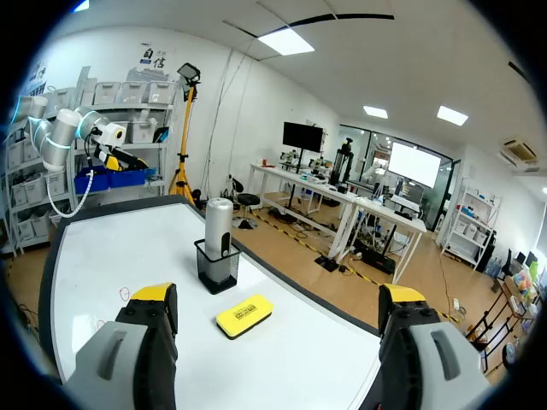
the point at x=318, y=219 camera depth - 3.08 meters
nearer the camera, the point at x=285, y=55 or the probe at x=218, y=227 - the probe at x=218, y=227
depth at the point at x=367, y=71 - 1.98 meters
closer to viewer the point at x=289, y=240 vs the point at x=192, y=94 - the point at x=192, y=94
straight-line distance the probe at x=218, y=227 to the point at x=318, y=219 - 2.88 meters
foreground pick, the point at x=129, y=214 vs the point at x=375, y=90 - the point at x=129, y=214
